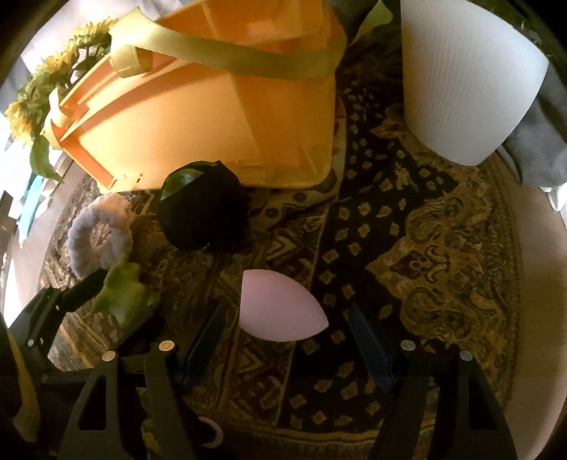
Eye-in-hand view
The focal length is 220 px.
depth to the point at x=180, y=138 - 13.6 cm
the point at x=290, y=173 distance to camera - 15.0 cm
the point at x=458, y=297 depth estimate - 11.2 cm
